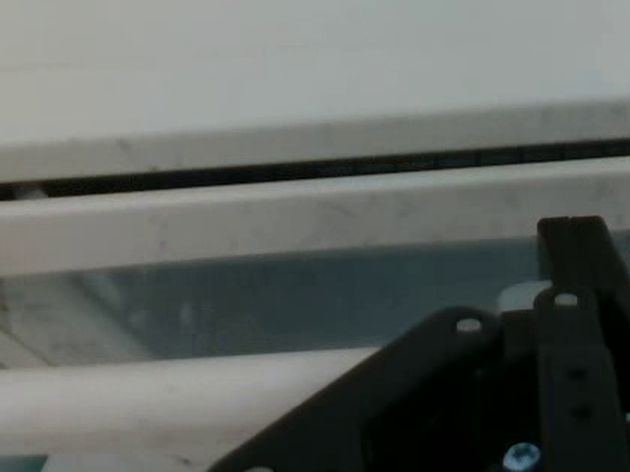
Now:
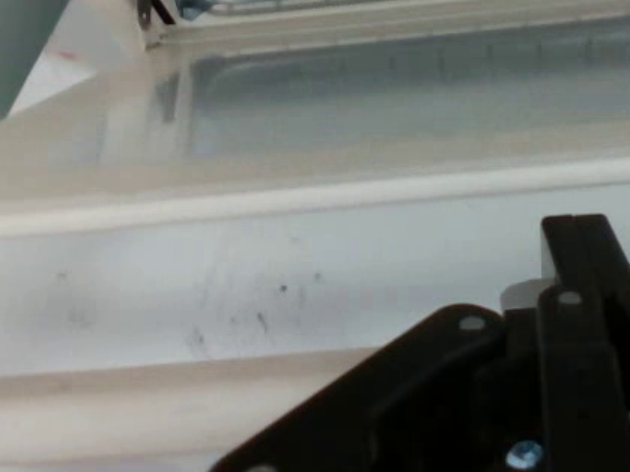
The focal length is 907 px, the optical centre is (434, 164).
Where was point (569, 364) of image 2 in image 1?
on the gripper
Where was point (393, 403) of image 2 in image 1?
on the gripper
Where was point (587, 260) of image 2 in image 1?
on the gripper
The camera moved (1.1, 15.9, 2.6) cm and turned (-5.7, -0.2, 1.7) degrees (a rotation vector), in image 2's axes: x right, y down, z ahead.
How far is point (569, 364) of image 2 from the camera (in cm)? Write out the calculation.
In image 1: it moves with the camera, so can't triangulate
Depth by eye ≈ 12.0 cm
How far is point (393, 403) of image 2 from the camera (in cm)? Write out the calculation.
In image 1: it moves with the camera, so can't triangulate
Depth by eye ≈ 12.0 cm
